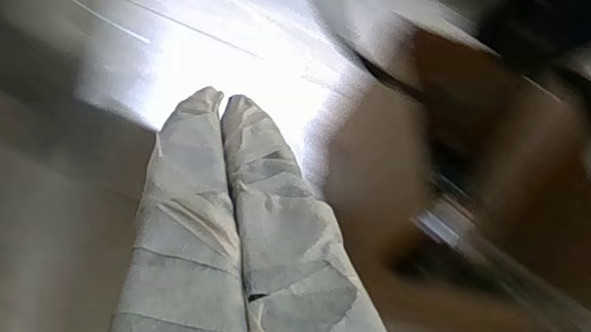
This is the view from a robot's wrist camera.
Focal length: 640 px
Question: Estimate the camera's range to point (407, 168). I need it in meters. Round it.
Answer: 1.25 m

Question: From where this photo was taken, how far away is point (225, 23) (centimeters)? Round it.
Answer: 182 cm

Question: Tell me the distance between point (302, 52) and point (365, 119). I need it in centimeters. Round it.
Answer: 47 cm

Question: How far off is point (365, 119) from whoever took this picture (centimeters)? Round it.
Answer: 147 cm

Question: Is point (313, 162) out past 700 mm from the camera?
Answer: Yes

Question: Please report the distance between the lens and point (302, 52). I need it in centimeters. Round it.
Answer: 187 cm

